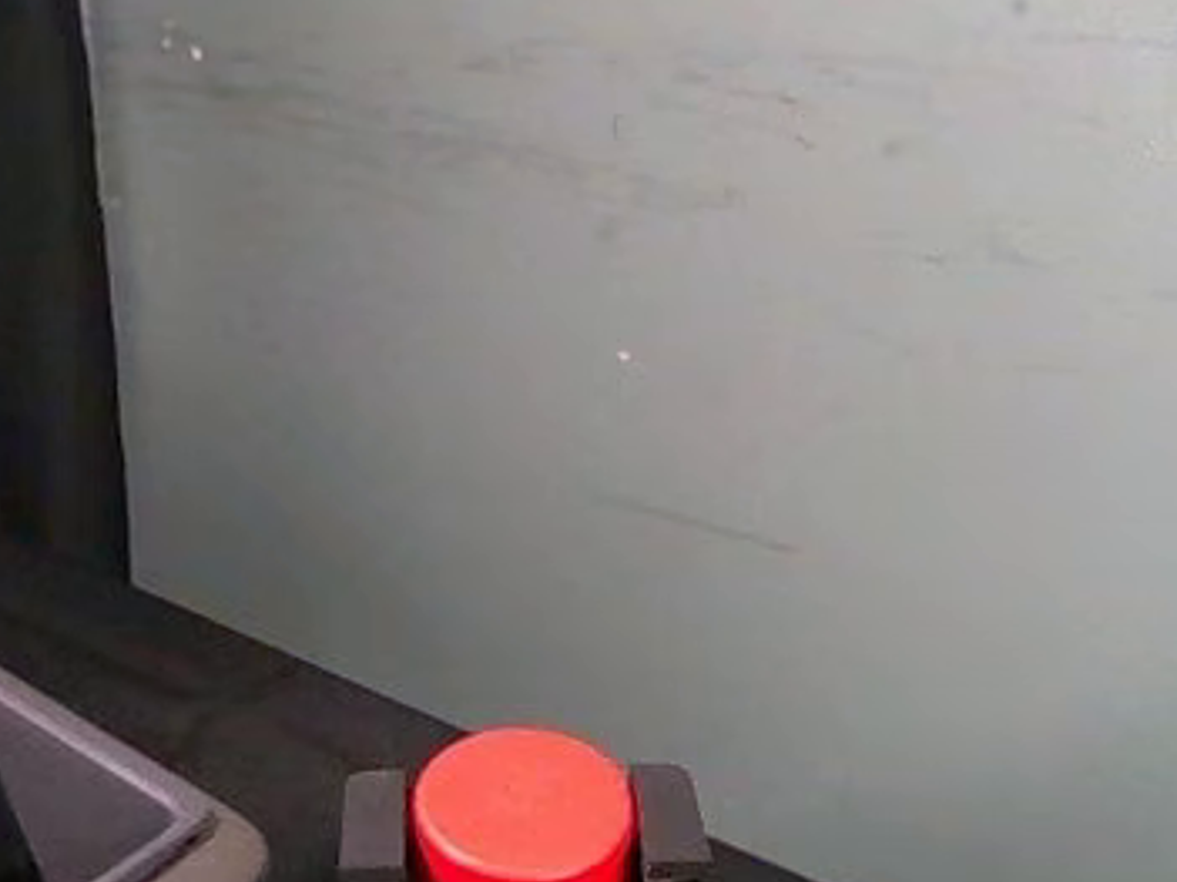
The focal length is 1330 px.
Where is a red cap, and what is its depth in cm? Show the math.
Location: (521, 813)
Endpoints: (414, 871), (628, 871)
Span in pixels = 628 - 414 = 214 px
Real span ≈ 2.3 cm
Distance = focal length * real span / span in pixels = 1330 * 2.3 / 214 = 14.3 cm
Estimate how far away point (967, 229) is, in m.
0.630
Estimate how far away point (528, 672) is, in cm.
86.2
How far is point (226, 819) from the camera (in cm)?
20.0
